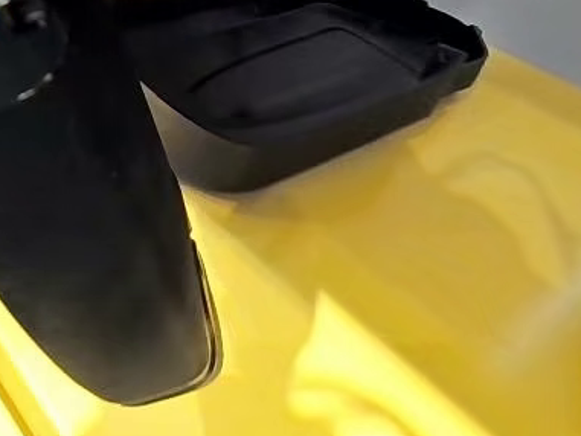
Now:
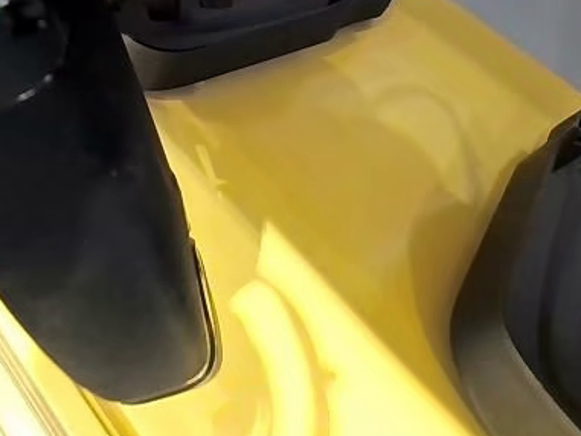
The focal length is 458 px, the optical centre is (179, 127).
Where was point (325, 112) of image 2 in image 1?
[427, 204]
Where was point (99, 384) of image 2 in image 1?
on the gripper
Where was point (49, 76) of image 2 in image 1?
on the gripper
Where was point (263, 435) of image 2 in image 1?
out of view
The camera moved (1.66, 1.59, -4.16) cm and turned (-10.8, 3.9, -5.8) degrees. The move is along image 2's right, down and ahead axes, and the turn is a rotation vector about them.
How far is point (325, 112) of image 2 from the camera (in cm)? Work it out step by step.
Match in image 1: (427, 204)
Lens distortion: small
Corrected for the turn = (427, 204) rotated by (10.8, -3.9, 5.8) degrees = (380, 138)
Shift in x = 380 - 325 = 55 px
Pixels from centre = 380 - 179 = 201 px
Depth = (focal length × move right - pixels from centre × move ahead) / shift = (458 × 1.66 - 201 × (-4.16)) / 55 = (760.28 - (-836.16)) / 55 = 1596.44 / 55 = 29.0 cm
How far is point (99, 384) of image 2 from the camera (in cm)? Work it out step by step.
Match in image 1: it moves with the camera, so can't triangulate
Estimated depth ≈ 10.0 cm
